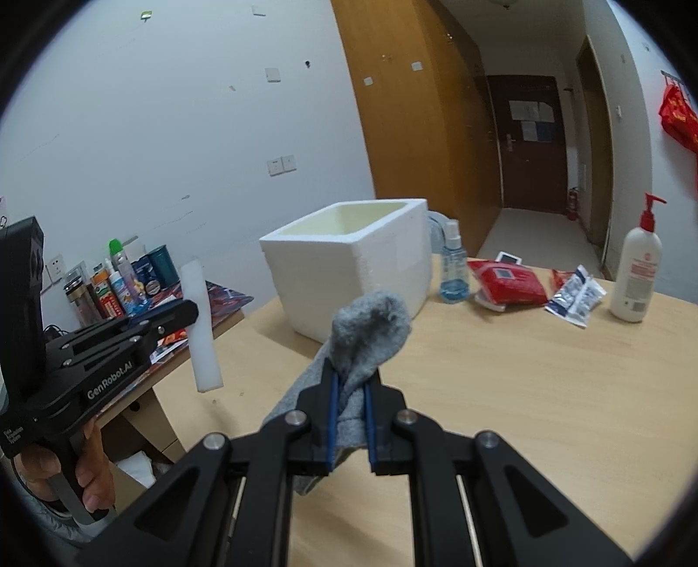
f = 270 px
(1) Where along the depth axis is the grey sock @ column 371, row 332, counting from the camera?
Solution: about 10.4 centimetres
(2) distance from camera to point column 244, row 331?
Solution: about 45.8 centimetres
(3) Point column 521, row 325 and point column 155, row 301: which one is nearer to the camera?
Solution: point column 521, row 325
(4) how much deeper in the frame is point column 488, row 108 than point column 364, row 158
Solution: about 78.1 centimetres
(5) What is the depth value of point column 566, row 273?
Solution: about 35.3 centimetres
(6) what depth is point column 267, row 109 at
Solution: about 103.9 centimetres
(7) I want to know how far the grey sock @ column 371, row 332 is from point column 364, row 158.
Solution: about 184.9 centimetres
